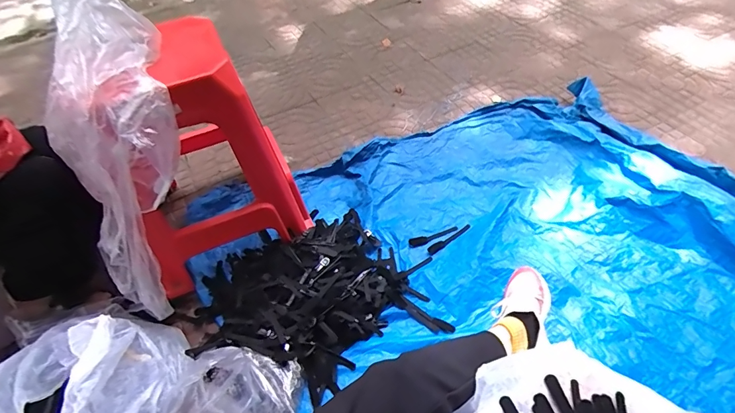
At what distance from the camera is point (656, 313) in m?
0.887

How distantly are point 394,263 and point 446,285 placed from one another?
0.440 ft

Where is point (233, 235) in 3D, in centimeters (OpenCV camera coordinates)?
(-31.3, 6.7, 93.6)

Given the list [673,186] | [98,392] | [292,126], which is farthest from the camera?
[292,126]

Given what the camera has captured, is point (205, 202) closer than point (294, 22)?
Yes

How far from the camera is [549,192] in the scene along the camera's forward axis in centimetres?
115.5

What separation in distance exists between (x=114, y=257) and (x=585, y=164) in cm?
122.4

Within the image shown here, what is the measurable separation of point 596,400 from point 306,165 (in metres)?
1.038

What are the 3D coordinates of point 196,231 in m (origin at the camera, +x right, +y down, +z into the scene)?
(-0.377, 0.056, 0.883)

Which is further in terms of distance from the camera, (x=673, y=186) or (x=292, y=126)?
(x=292, y=126)

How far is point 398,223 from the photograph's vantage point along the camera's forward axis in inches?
43.44

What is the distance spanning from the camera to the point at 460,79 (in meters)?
1.590

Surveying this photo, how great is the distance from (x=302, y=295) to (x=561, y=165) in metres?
0.865

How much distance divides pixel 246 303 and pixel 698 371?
94.2 cm

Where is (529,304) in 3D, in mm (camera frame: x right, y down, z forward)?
(344, 209, 851)

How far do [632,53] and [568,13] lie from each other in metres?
0.430

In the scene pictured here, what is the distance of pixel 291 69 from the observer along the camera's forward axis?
1.741 meters

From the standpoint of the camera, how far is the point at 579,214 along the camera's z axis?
1.079 metres

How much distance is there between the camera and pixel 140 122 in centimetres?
66.8

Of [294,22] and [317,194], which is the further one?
[294,22]

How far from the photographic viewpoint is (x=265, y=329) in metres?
0.850

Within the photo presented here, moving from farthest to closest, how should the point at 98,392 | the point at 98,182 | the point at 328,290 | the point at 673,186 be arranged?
the point at 673,186 > the point at 328,290 > the point at 98,182 > the point at 98,392

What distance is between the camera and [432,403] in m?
0.552
